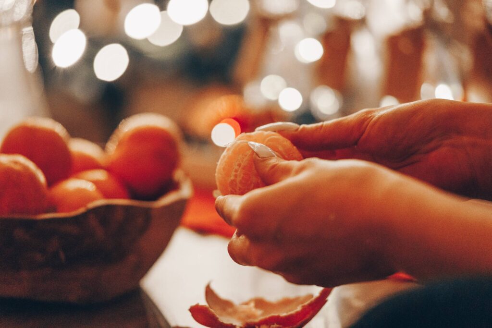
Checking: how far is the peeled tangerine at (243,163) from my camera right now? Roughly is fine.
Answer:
It's roughly 33 centimetres from the lens.
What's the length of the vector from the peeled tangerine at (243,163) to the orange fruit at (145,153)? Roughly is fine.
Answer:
Roughly 12 centimetres in a straight line.
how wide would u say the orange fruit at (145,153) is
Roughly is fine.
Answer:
6 centimetres wide.
